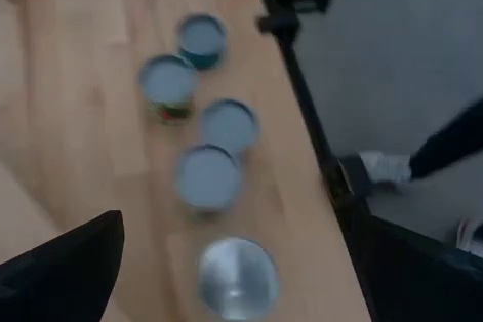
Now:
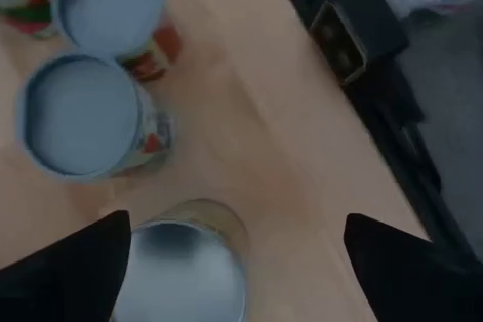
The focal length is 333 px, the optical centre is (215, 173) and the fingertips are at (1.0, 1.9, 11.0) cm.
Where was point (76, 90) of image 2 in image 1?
[207, 163]
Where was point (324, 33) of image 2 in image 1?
[332, 176]
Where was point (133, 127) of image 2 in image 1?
[232, 192]
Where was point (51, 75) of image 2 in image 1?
[197, 151]
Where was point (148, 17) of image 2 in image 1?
[247, 137]
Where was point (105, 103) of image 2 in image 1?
[220, 174]
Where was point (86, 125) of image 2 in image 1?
[206, 182]
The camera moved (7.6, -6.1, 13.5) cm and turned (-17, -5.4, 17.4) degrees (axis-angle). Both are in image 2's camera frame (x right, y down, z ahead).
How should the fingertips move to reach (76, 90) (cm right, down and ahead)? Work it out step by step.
In image 1: (207, 163)
Lens distortion: small
Corrected for the turn = (207, 163) rotated by (17, 5.4, -17.4) degrees = (220, 60)
Disparity in x = 220 − 76 = 144 px
Pixels from centre = 220 − 215 = 5 px
Depth = (focal length × move right − pixels from centre × move ahead) ÷ disparity = (333 × 7.6 − 5 × 13.5) ÷ 144 = (2530.8 − 67.5) ÷ 144 = 2463.3 ÷ 144 = 17.1 cm
Right of the camera = (x − centre x) × depth ÷ focal length = (76 − 215) × 17.1 ÷ 333 = -7.1 cm
Down from the camera = (y − centre y) × depth ÷ focal length = (90 − 173) × 17.1 ÷ 333 = -4.3 cm
From the fingertips = (right, down, depth) − fingertips = (-7.1, -4.3, 17.1) − (1.0, 1.9, 11.0) = (-8.1, -6.2, 6.1) cm
Between the fingers? no
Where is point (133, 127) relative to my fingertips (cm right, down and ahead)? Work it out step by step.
In image 1: (232, 192)
Lens distortion: small
Corrected for the turn = (232, 192) rotated by (17, 5.4, -17.4) degrees = (254, 82)
Disparity in x = 254 − 133 = 121 px
Pixels from centre = 254 − 215 = 39 px
Depth = (focal length × move right − pixels from centre × move ahead) ÷ disparity = (333 × 7.6 − 39 × 13.5) ÷ 121 = (2530.8 − 526.5) ÷ 121 = 2004.3 ÷ 121 = 16.6 cm
Right of the camera = (x − centre x) × depth ÷ focal length = (133 − 215) × 16.6 ÷ 333 = -4.1 cm
Down from the camera = (y − centre y) × depth ÷ focal length = (127 − 173) × 16.6 ÷ 333 = -2.3 cm
From the fingertips = (right, down, depth) − fingertips = (-4.1, -2.3, 16.6) − (1.0, 1.9, 11.0) = (-5.1, -4.2, 5.6) cm
Between the fingers? no
